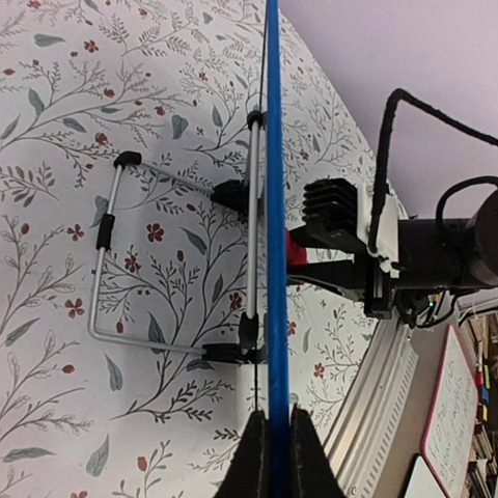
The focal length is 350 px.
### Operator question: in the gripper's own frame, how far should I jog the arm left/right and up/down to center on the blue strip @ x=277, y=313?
Left by 0.1 centimeters, up by 2.7 centimeters.

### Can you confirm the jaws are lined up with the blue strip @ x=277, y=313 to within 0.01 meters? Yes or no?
No.

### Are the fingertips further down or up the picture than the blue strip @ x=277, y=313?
Down.

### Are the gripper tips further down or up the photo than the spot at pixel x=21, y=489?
Up.

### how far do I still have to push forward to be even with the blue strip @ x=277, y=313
1.8 centimeters.

